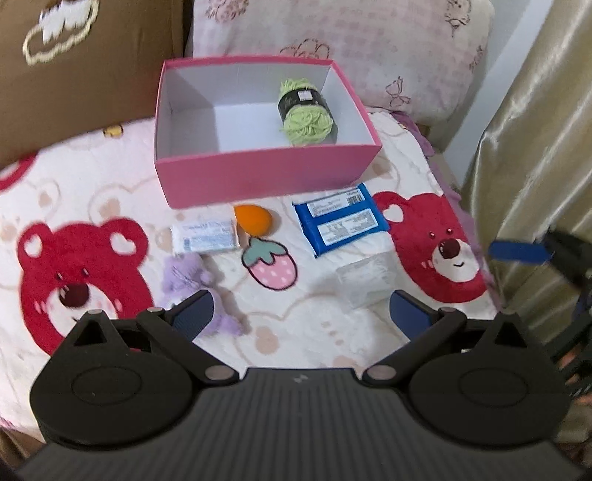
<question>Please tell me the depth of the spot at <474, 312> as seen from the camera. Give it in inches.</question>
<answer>14.7 in</answer>
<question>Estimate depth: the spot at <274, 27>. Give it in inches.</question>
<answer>13.5 in</answer>
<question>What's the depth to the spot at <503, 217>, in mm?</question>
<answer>660 mm</answer>
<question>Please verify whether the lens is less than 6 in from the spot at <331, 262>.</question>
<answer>no</answer>
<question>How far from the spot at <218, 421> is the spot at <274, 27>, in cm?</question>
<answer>46.1 cm</answer>
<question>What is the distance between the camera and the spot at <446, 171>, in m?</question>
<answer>0.886 m</answer>
